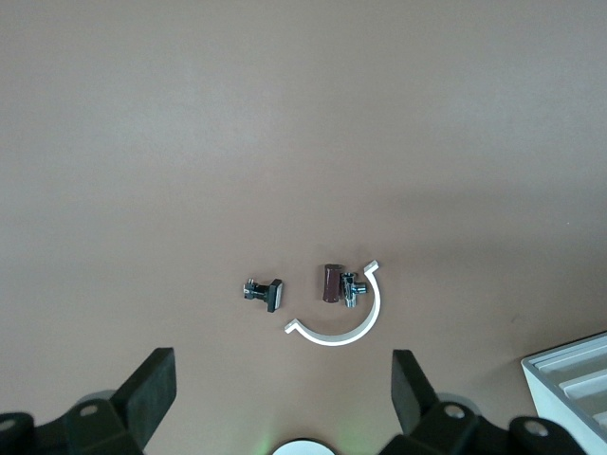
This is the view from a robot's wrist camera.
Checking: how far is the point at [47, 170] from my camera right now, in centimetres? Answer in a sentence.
The z-distance from the camera to the point at [47, 170] is 62.0 centimetres.
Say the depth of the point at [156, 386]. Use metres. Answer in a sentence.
The camera is separated from the point at [156, 386] by 0.133 metres.
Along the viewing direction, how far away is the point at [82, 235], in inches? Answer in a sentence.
The range from the camera to the point at [82, 235] is 25.3 inches.
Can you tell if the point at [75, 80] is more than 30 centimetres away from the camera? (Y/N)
Y
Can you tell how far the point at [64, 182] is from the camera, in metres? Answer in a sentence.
The camera is separated from the point at [64, 182] by 0.624 metres.
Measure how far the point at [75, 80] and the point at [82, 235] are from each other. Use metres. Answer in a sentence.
The actual distance between the point at [75, 80] and the point at [82, 235] is close to 0.258 metres.
